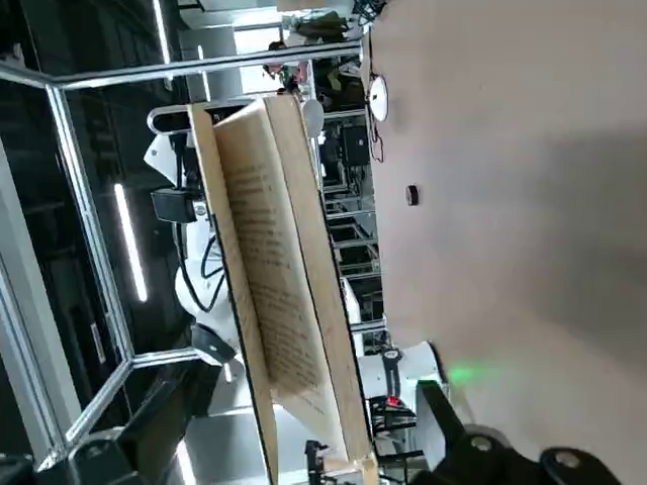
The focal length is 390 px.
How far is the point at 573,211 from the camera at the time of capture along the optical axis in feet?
1.529

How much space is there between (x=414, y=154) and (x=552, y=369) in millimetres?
642

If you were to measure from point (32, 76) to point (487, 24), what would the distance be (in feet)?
4.721

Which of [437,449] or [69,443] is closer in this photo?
[437,449]

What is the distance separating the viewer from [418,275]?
45.58 inches

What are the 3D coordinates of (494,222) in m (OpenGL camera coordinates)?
(0.286, 0.036, -0.658)

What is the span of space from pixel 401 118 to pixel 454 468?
111.1 centimetres

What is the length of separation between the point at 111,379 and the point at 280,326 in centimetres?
161.6

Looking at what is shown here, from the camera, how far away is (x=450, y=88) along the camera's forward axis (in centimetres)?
76.1

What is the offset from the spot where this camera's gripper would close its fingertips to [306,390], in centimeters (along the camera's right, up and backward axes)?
(-0.2, -2.9, -6.7)

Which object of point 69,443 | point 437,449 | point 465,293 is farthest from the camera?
point 69,443

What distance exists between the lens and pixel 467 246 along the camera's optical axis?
780mm

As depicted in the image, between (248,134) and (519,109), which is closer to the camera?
(248,134)

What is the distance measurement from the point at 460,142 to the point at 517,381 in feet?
1.448

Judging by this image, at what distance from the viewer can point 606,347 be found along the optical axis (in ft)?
1.451

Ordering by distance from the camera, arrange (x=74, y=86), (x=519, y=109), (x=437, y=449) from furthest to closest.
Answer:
(x=74, y=86), (x=519, y=109), (x=437, y=449)

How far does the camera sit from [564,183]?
0.476 meters

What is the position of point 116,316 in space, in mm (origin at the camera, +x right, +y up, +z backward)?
(-896, -312, -1675)

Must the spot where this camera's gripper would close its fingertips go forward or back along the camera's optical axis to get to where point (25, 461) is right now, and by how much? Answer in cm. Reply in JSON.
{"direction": "back", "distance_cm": 6.0}

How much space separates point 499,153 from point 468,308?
0.344 meters

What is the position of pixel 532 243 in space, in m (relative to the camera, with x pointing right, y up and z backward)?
(0.298, 0.002, -0.559)

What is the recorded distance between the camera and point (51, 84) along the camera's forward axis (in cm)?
137.8

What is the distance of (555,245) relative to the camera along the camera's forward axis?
50.8 centimetres

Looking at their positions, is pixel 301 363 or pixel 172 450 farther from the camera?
pixel 301 363

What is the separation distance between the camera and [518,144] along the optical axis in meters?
0.562

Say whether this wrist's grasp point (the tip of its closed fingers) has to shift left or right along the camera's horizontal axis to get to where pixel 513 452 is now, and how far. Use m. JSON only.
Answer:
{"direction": "right", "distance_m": 0.056}

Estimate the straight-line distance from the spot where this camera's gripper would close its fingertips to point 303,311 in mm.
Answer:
52
